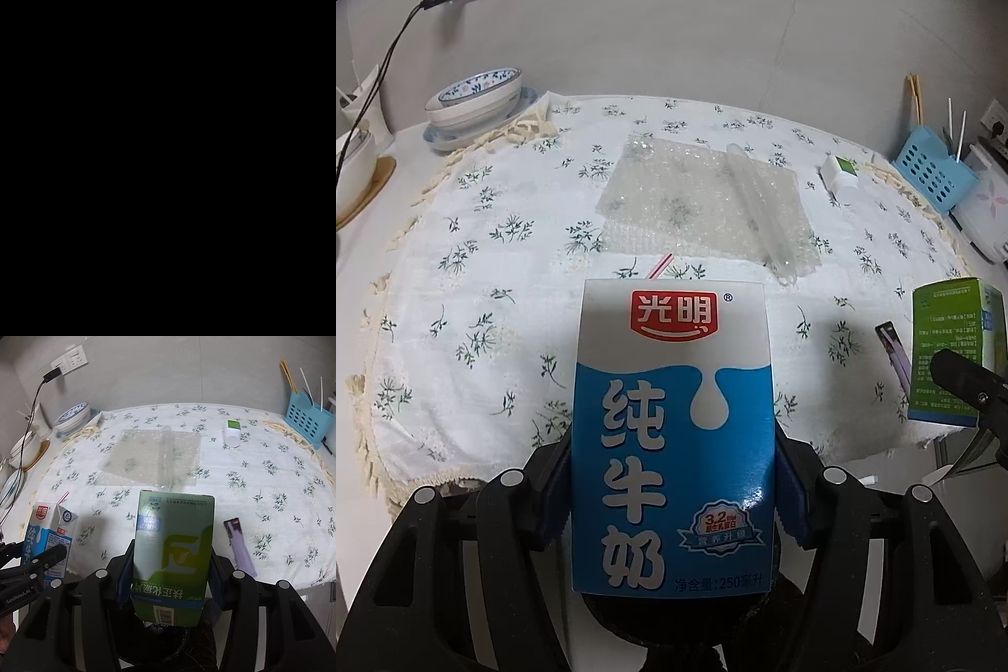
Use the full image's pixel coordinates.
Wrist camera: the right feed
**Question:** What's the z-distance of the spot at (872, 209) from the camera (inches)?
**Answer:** approximately 15.1 inches

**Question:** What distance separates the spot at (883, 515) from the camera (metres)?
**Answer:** approximately 0.062 metres

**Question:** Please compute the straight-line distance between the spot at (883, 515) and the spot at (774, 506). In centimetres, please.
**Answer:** approximately 3.5 centimetres

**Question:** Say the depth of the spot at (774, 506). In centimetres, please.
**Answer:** approximately 8.6 centimetres

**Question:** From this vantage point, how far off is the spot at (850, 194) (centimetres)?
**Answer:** approximately 35.2 centimetres

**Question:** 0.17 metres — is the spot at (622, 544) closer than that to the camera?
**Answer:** yep

